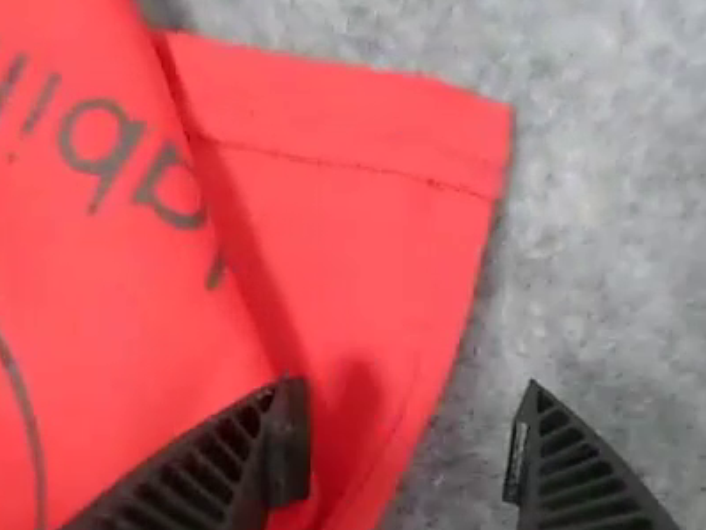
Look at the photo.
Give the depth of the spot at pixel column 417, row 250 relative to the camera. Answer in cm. 14.1 cm
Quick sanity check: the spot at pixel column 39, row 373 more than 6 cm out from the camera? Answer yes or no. yes
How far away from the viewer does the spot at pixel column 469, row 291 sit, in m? 0.138 m
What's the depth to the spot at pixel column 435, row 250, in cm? 14.1 cm
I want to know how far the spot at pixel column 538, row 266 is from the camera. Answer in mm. 142 mm
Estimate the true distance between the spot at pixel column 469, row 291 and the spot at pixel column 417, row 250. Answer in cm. 1.2 cm
